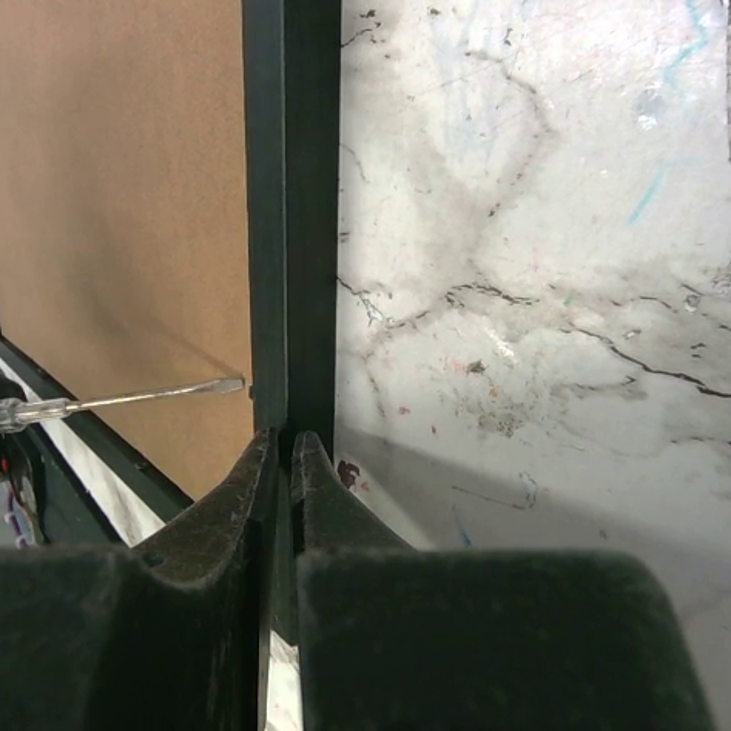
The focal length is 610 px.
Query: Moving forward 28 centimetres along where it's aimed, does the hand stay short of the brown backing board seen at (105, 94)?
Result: No
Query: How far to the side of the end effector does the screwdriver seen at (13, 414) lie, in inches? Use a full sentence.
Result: Taken left-right from the claw, the screwdriver seen at (13, 414) is located 3.3 inches left.
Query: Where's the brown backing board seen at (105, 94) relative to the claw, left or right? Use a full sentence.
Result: Relative to the end effector, the brown backing board seen at (105, 94) falls on the left.
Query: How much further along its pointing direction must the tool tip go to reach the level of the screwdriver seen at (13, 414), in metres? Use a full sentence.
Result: Looking down the gripper's axis, the fingertips are behind the screwdriver seen at (13, 414) by 0.022 metres.
